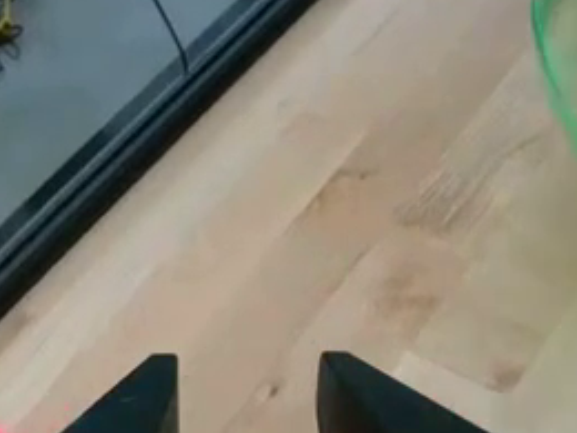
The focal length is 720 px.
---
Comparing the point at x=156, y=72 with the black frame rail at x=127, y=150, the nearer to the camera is the black frame rail at x=127, y=150.
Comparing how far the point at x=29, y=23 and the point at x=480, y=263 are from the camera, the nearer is the point at x=480, y=263.
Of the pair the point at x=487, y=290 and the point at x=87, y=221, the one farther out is the point at x=87, y=221.
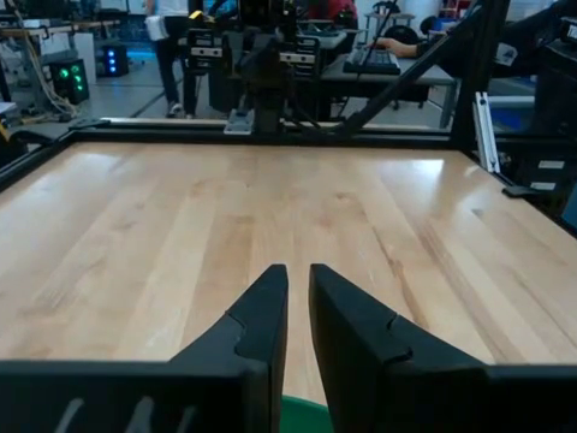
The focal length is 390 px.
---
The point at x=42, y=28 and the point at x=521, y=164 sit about 4564 millimeters from each other.
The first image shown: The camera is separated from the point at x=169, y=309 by 376 millimeters.
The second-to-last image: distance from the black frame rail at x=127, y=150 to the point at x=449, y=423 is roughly 395 millimeters
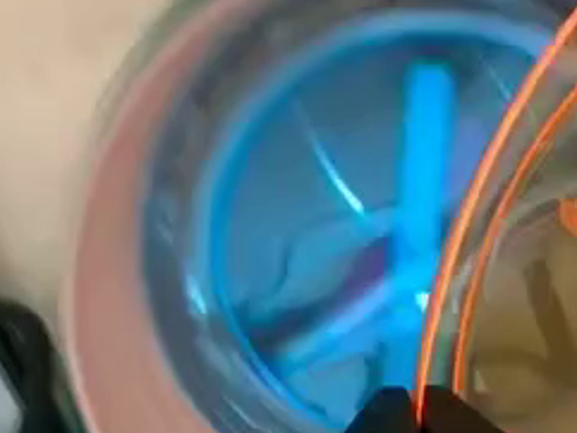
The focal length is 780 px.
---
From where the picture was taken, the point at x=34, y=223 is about 268 millimeters away.
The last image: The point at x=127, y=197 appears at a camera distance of 211 millimeters.
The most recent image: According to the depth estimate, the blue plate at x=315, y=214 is 219 millimeters from the camera.
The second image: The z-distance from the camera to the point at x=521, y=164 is 774 millimeters.
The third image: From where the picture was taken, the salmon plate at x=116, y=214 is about 210 millimeters away.
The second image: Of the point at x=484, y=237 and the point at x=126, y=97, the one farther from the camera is the point at x=126, y=97.
